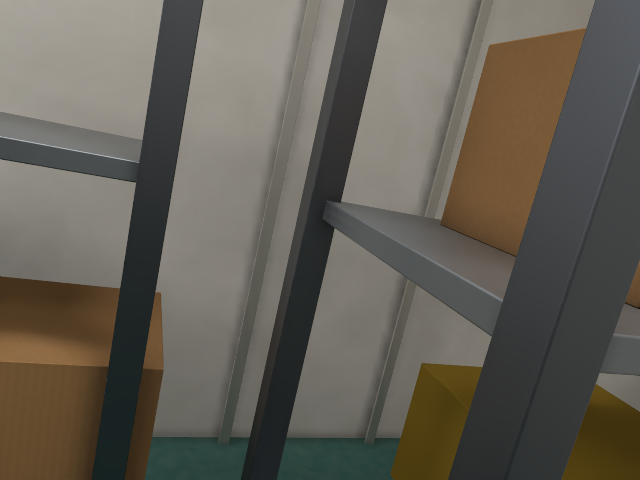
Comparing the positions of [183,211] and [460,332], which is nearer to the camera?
[183,211]

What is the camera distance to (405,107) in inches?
69.40

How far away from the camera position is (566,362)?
24.8cm

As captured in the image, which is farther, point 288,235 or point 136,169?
point 288,235

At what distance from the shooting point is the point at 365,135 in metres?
1.74

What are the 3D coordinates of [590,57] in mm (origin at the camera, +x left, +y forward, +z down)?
(-132, 243, -89)

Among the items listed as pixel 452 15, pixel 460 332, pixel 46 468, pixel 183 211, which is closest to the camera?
pixel 46 468

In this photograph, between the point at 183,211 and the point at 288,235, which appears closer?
the point at 183,211

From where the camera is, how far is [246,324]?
1743 mm

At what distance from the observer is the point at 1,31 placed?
1.35 meters

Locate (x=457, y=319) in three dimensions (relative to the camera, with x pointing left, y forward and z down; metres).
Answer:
(-0.570, 2.070, 0.330)

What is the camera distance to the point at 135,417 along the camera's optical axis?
26.96 inches

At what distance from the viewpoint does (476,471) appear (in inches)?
10.84

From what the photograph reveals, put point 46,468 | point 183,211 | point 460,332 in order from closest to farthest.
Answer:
point 46,468
point 183,211
point 460,332

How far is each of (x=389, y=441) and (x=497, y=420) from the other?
198.5cm

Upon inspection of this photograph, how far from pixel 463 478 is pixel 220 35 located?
1.50 metres

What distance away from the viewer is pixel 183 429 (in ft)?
5.95

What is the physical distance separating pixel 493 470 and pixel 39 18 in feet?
5.18

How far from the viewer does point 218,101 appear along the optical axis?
1.57 m

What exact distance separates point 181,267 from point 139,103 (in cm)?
53.4

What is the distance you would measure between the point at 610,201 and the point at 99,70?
151.5 cm

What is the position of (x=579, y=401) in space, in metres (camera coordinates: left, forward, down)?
(-0.134, 0.258, 0.083)

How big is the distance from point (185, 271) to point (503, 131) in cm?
132.3
